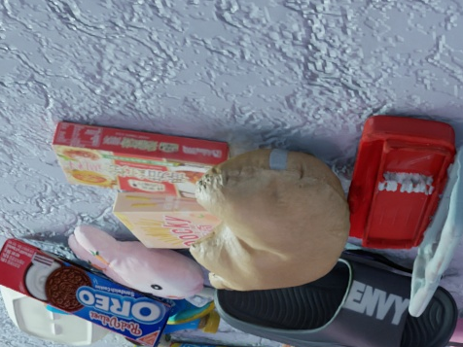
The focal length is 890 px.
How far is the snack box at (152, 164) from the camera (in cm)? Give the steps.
Edges: (53, 135), (229, 157)
Physical span ≈ 15.9 cm
Span in the image = sqrt((229 - 53)^2 + (157 - 135)^2) = 177 px
Depth = focal length * physical span / span in the image = 890 * 15.9 / 177 = 79.9 cm
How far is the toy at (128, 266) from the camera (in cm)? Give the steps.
Edges: (68, 244), (203, 285)
Physical span ≈ 16.0 cm
Span in the image = sqrt((203 - 68)^2 + (285 - 244)^2) = 141 px
Depth = focal length * physical span / span in the image = 890 * 16.0 / 141 = 101.0 cm
